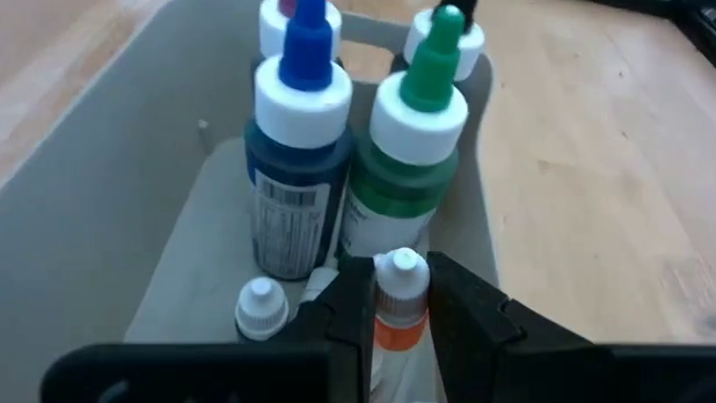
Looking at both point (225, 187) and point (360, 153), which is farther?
point (225, 187)

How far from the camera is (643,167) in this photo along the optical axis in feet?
0.879

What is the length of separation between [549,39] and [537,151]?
0.180 meters

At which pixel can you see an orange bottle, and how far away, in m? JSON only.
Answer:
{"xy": [399, 295], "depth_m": 0.095}

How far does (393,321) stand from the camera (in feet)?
0.331

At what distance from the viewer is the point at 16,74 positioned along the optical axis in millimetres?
219

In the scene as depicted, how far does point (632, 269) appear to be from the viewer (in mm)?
208

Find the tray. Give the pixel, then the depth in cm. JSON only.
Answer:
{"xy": [129, 190], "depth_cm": 14.3}

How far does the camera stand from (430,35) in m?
0.098

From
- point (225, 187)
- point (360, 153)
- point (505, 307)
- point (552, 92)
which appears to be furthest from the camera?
point (552, 92)

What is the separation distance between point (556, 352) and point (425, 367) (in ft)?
0.400

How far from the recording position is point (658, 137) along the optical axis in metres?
0.296

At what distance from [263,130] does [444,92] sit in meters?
0.053

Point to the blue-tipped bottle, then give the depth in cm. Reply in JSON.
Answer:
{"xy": [297, 143], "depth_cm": 10.9}

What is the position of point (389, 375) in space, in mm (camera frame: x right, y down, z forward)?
(13, 70, 149)

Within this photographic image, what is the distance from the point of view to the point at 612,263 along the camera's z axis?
8.19 inches

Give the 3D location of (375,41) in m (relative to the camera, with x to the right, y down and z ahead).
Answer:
(0.008, -0.073, 0.171)

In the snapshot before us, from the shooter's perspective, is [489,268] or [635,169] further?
[635,169]

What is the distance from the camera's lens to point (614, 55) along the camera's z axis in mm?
374

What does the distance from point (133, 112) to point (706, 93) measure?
18.89 inches
